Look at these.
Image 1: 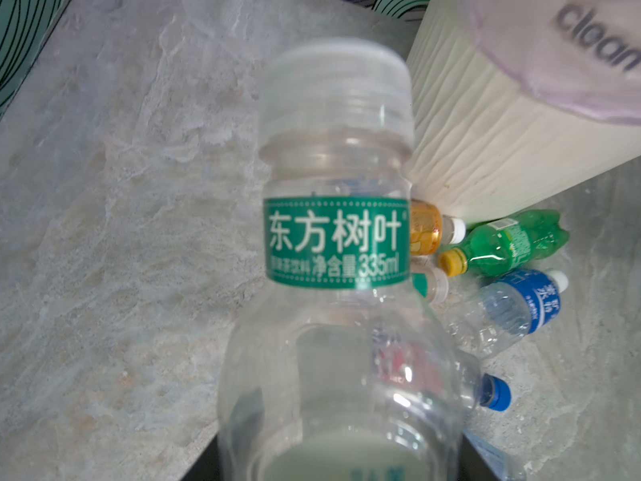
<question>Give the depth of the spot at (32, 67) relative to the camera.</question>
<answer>Roughly 34.3 cm from the viewpoint.</answer>
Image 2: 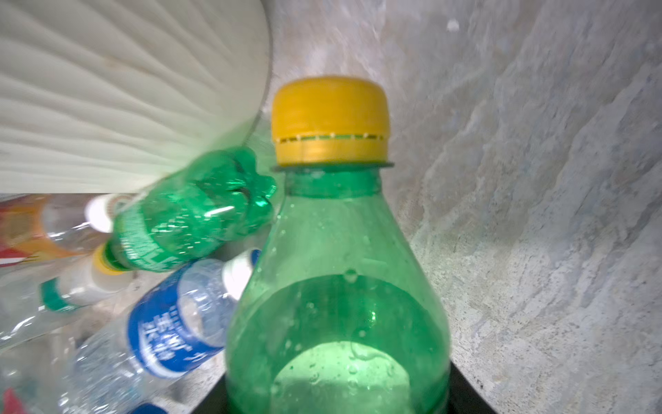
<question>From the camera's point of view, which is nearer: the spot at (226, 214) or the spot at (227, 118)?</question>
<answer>That's the spot at (226, 214).</answer>
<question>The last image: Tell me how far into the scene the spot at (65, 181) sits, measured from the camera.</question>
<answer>13.1 cm, roughly.</answer>
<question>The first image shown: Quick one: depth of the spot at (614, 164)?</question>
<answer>Looks like 20.4 cm.</answer>
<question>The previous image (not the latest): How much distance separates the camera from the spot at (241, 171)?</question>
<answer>Close to 34.1 cm.</answer>
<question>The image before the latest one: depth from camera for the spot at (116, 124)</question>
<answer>The spot at (116, 124) sits about 33.6 cm away.</answer>
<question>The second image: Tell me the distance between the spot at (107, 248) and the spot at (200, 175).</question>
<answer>~12.2 cm</answer>
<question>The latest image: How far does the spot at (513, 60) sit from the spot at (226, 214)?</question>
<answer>About 21.5 cm.</answer>
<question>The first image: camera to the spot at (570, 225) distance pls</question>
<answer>39.5 cm.</answer>
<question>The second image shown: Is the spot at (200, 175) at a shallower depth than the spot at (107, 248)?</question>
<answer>Yes.</answer>
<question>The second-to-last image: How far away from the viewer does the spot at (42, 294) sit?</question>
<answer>It's about 27.2 cm away.</answer>
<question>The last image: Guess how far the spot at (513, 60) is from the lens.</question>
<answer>Estimated at 16.0 cm.</answer>
